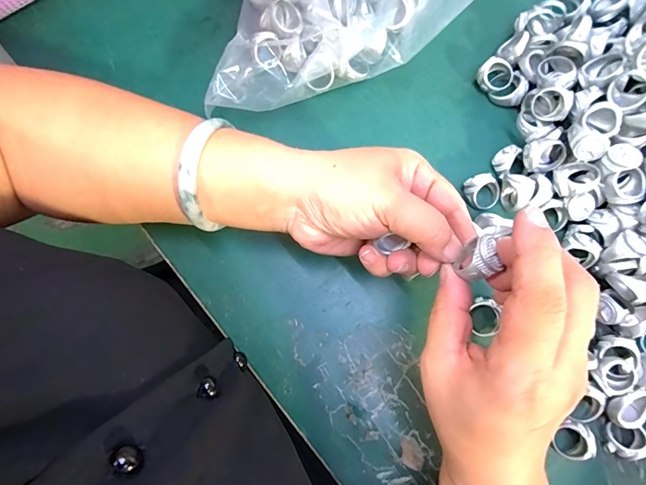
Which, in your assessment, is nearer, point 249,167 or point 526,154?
point 249,167

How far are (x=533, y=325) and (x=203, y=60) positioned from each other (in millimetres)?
294

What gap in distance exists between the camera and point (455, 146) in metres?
0.307

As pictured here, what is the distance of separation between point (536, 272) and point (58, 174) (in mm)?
250

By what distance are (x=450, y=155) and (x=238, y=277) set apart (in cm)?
18.3

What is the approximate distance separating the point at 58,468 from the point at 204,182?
0.145 meters

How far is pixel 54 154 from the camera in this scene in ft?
0.728

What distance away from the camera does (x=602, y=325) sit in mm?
280

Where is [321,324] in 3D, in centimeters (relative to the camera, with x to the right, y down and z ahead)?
(-0.1, 5.7, 27.8)

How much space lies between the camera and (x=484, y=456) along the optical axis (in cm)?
18.3

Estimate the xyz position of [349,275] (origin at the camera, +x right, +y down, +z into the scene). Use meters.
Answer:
(0.019, 0.024, 0.285)

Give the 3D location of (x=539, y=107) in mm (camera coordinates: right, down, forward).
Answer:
(163, -102, 300)

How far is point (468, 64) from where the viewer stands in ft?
1.047

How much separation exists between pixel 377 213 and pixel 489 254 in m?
0.060

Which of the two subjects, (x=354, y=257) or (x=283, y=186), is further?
(x=354, y=257)

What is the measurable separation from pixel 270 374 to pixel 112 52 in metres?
0.274

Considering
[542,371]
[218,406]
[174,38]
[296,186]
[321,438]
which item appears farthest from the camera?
[174,38]

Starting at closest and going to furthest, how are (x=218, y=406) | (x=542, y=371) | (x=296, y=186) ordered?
(x=542, y=371) → (x=218, y=406) → (x=296, y=186)

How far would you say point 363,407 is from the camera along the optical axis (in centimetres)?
26.7

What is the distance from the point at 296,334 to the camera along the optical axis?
0.277 meters

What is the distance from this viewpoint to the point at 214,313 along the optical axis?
0.908ft

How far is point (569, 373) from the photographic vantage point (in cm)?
16.3

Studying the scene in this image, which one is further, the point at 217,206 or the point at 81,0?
the point at 81,0
